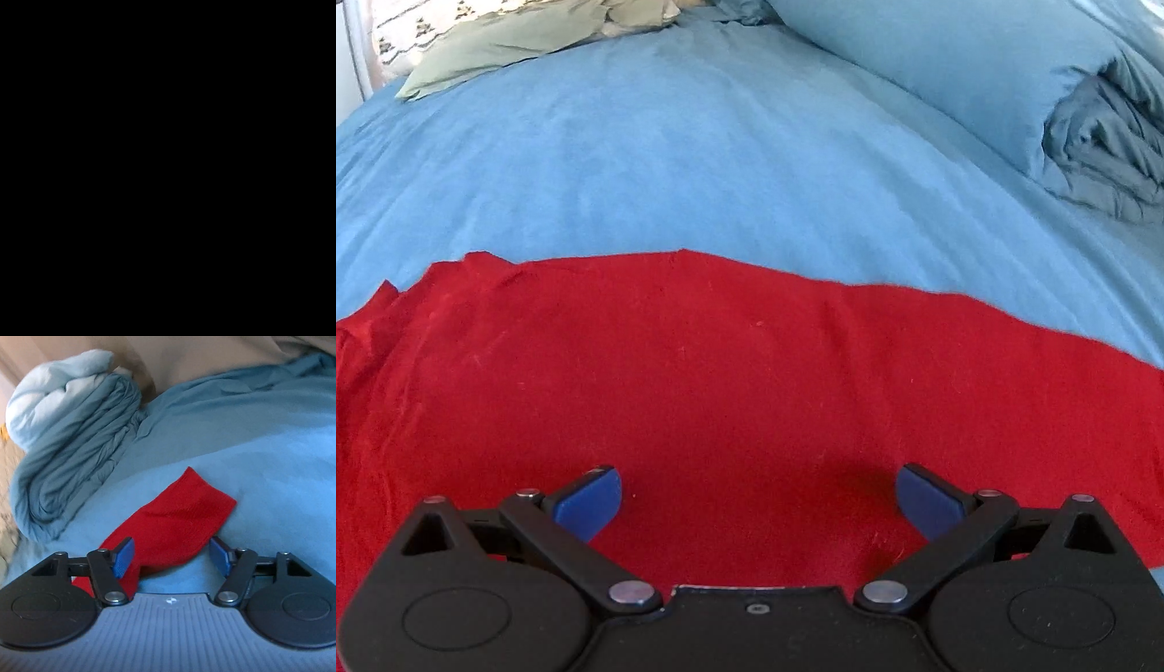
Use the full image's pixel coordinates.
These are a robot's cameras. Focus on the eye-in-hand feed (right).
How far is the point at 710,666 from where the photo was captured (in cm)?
4.3

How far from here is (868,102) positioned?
1.215 ft

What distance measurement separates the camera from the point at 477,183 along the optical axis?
0.292 meters

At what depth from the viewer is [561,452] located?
142 millimetres

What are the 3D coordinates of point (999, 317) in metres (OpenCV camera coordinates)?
(0.124, -0.011, 0.187)

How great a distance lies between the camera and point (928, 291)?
20.1 centimetres

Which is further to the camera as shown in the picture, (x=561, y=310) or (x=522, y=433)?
(x=561, y=310)

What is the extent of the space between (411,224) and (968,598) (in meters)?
0.399

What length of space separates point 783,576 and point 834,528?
23 mm

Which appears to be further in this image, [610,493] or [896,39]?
[896,39]

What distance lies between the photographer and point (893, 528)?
12.7 cm

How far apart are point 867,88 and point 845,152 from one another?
17.5 centimetres

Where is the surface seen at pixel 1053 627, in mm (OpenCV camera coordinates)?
(44, 41, 39)

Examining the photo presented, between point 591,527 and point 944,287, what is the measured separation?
192mm

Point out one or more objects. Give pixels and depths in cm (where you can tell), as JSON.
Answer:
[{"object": "green pillow", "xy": [532, 40], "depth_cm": 67.2}, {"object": "red garment", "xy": [741, 387], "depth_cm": 16.1}, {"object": "blue bed sheet", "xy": [648, 163], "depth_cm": 29.1}, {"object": "folded blue duvet", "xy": [1110, 114]}]

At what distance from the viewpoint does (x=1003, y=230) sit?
0.788ft

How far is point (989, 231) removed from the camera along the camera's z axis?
239mm

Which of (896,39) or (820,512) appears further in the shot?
(896,39)
